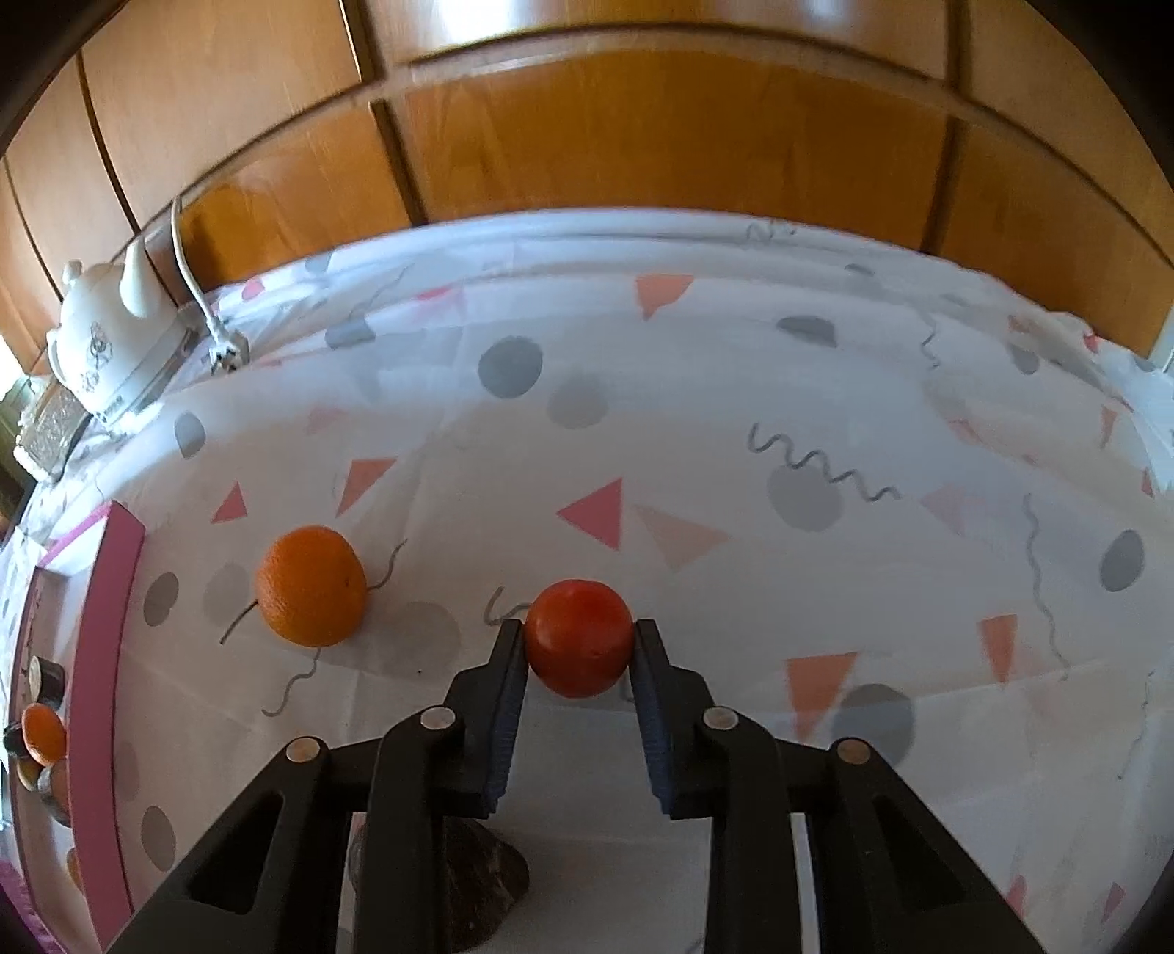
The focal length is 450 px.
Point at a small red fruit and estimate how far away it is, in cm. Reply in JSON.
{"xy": [580, 637], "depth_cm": 10.5}
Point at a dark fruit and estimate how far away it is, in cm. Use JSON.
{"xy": [478, 881], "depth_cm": 8.0}
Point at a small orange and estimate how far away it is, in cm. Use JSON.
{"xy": [310, 584], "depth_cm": 11.9}
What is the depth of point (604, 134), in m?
0.211
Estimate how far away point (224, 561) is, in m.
0.163
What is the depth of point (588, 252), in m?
0.228
